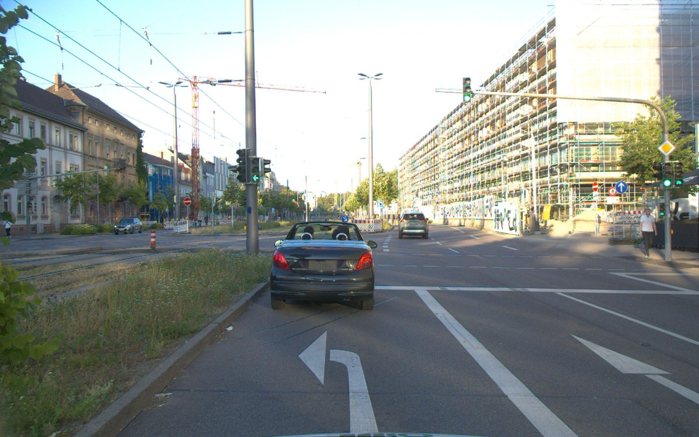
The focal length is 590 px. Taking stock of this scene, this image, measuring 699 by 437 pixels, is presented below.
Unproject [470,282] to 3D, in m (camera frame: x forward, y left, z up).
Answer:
(13.32, -2.62, -1.46)

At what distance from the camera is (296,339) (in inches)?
285

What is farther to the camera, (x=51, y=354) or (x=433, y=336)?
(x=433, y=336)

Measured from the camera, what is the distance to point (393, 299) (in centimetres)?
1066

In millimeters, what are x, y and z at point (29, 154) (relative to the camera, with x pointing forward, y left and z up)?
(4461, 2473, 434)

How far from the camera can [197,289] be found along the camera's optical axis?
30.4 feet

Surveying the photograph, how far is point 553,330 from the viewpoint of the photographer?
7.96 m

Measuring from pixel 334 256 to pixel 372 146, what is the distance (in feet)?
131

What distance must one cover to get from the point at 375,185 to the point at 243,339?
45936 mm

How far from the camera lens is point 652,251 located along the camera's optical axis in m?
23.6

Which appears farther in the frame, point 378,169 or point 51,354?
point 378,169

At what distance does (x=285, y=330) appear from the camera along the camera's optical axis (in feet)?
25.6

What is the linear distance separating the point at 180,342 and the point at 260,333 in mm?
1181

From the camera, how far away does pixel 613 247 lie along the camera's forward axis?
27.0 meters

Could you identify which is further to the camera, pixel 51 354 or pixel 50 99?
pixel 50 99

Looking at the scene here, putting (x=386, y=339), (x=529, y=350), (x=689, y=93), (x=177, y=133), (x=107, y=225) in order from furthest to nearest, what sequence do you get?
1. (x=107, y=225)
2. (x=689, y=93)
3. (x=177, y=133)
4. (x=386, y=339)
5. (x=529, y=350)

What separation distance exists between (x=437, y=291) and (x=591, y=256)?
13.3 m

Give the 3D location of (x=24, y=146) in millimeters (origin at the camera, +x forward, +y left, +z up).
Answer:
(4453, 2508, 492)

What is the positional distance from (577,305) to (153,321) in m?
6.99

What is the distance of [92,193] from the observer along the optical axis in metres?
64.0

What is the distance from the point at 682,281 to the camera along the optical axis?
47.0ft

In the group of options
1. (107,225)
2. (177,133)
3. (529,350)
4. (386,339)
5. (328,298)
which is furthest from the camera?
(107,225)

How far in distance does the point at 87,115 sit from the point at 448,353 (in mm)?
77501
